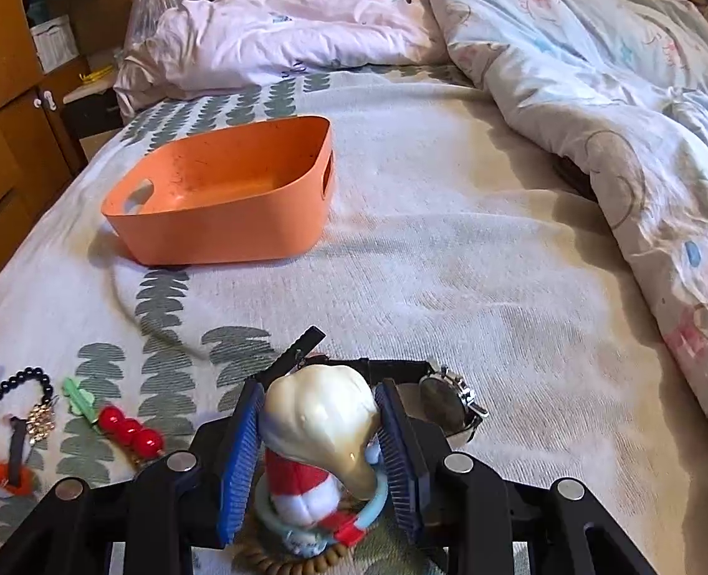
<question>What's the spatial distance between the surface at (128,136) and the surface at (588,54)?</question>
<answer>100.8 cm</answer>
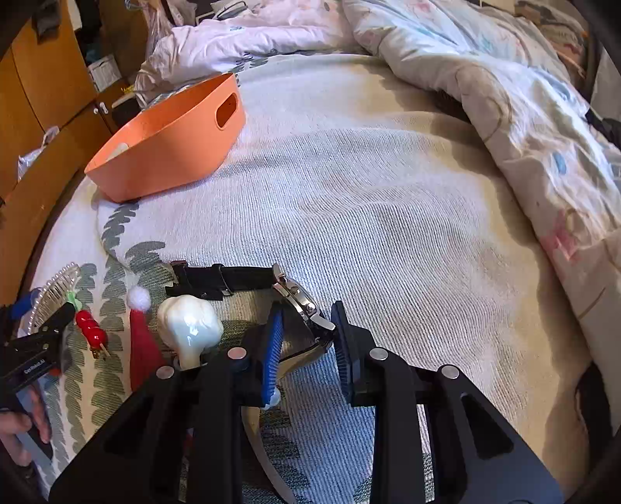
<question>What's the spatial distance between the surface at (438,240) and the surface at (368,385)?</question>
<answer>10.7 cm</answer>
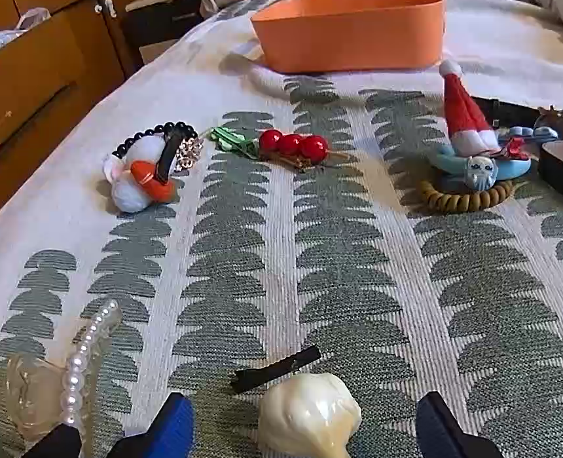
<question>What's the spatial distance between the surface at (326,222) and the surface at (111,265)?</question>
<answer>13.0 cm</answer>
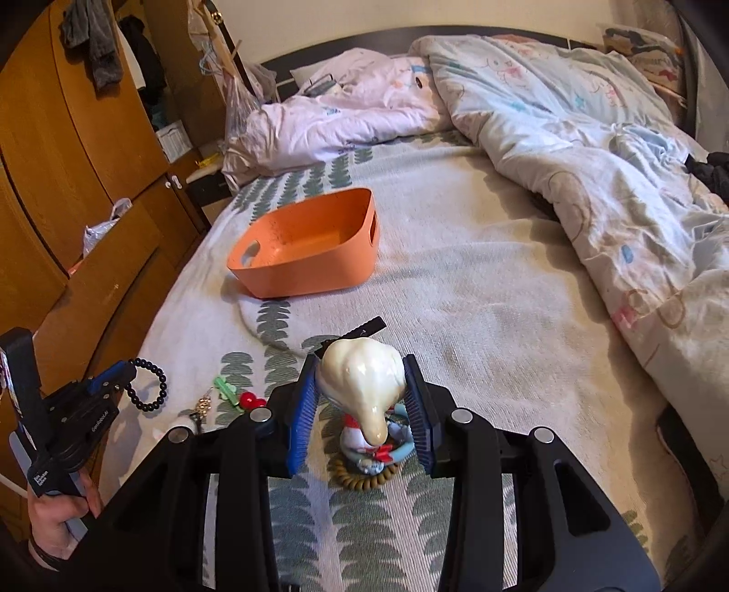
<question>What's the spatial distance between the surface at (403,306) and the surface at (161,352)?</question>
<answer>35.1 cm</answer>
